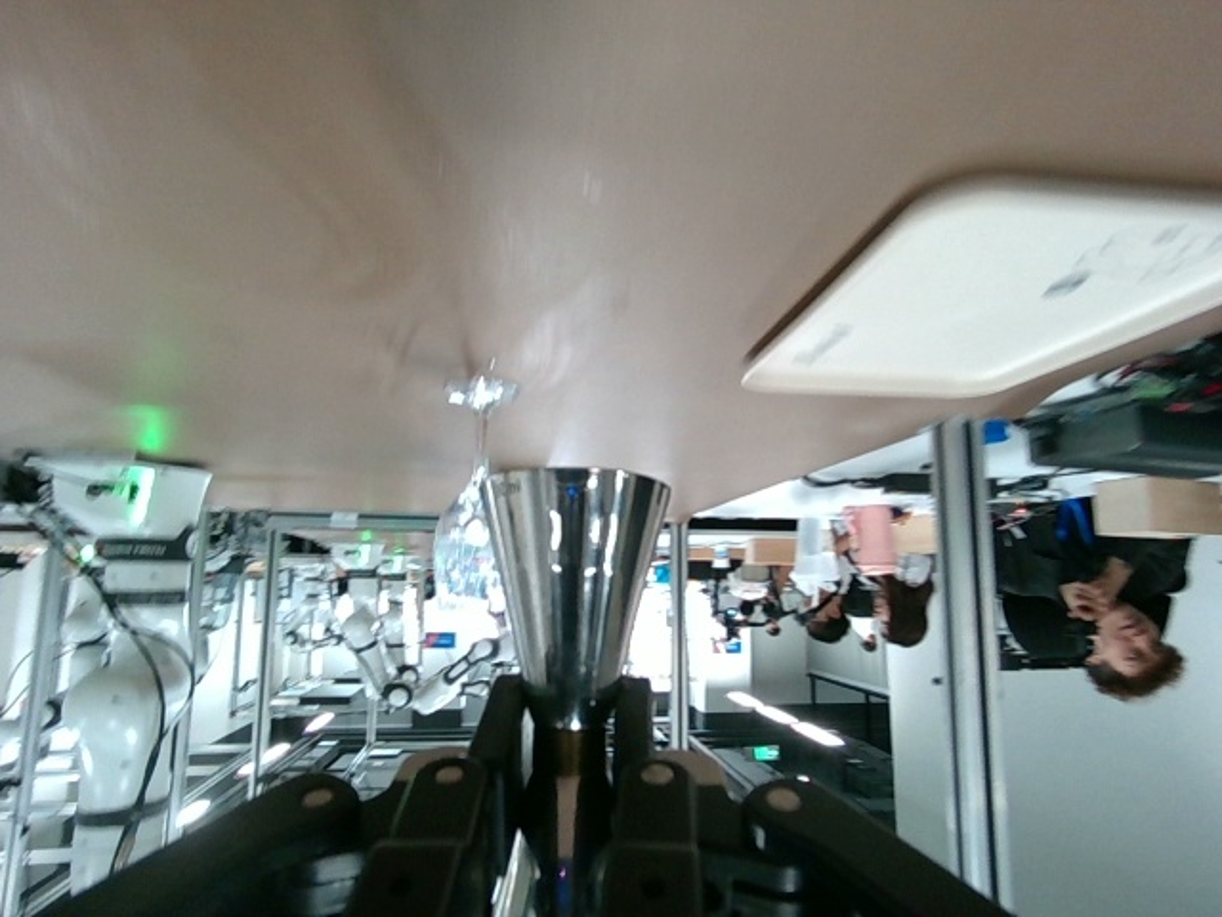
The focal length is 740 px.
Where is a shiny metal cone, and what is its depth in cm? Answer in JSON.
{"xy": [575, 530], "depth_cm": 14.1}
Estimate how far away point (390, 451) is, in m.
1.01
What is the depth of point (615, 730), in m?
0.14
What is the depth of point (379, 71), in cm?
25.3
